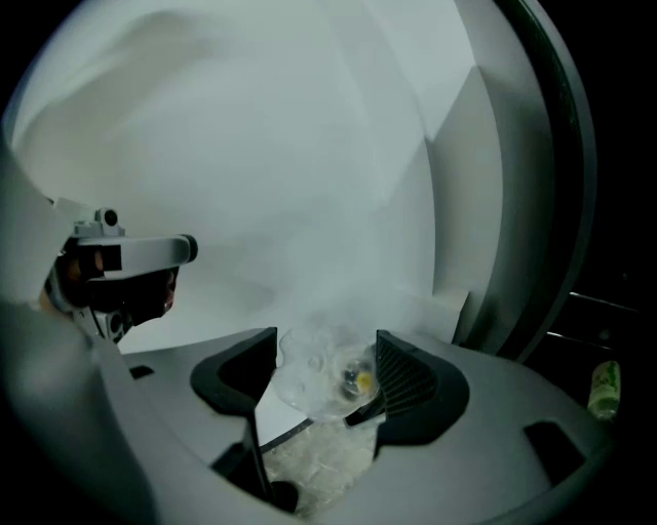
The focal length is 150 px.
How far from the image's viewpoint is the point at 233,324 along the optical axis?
26.3 centimetres

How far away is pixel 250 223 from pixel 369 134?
0.410 meters

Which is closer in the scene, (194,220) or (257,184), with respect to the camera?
(194,220)

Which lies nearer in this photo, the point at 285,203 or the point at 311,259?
the point at 285,203

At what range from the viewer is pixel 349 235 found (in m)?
0.397

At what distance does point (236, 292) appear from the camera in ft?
0.861

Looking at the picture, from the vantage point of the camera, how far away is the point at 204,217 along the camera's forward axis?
0.690ft

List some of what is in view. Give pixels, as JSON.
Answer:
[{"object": "crumpled clear bottle", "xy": [316, 388]}, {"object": "green bottle", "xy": [604, 388]}]

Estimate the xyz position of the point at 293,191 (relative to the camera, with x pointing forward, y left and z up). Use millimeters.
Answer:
(293, 70, 133)

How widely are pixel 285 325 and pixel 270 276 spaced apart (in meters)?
0.126

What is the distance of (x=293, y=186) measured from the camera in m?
0.291

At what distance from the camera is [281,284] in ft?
1.034

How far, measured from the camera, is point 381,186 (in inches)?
17.10

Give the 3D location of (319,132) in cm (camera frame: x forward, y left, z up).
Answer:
(29.6, 1.9, 28.3)

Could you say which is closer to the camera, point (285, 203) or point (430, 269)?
point (285, 203)

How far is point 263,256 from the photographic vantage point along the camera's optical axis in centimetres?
28.4

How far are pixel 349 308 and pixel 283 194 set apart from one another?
1.154 ft

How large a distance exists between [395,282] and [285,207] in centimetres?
47.2
